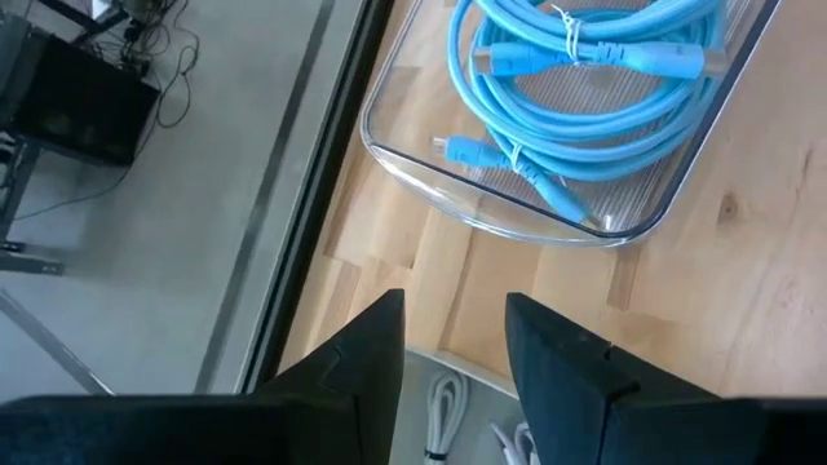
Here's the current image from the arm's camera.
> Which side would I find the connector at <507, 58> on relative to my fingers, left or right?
right
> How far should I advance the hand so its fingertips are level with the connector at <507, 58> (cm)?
14.8cm
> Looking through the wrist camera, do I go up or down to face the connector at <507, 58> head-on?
up
